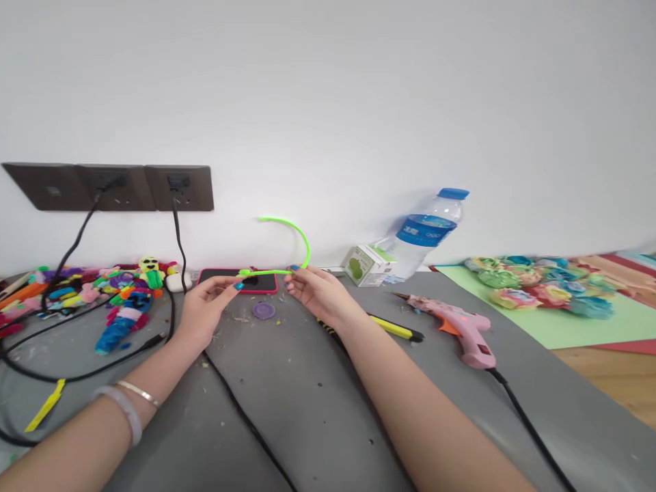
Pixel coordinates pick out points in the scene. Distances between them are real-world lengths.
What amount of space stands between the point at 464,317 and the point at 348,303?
8.10 inches

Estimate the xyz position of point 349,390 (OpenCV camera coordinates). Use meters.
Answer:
(0.022, 0.226, 0.278)

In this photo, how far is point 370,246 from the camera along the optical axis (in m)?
0.453

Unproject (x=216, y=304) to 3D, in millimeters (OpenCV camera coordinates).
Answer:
(-139, 102, 246)

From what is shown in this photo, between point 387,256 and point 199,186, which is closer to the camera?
point 199,186

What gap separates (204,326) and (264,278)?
186 millimetres

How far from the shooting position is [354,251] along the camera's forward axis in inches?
17.71

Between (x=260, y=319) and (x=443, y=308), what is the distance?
0.929 ft

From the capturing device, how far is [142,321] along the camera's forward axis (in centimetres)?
24.6

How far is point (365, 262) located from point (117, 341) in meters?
0.420

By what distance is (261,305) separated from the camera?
32.9 cm

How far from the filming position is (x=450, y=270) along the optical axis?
1.919 feet

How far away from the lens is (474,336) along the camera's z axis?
15.14 inches

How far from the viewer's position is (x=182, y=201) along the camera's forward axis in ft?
0.844

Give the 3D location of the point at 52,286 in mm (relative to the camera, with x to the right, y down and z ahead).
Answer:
(-452, 94, 221)

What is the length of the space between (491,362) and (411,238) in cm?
22.5

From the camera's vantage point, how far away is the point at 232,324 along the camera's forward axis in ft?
0.971

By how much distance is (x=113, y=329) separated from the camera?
206 millimetres

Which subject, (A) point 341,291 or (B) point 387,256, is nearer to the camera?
(A) point 341,291

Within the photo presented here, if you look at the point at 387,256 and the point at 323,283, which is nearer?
the point at 323,283

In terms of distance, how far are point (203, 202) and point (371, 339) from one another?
31.4 centimetres
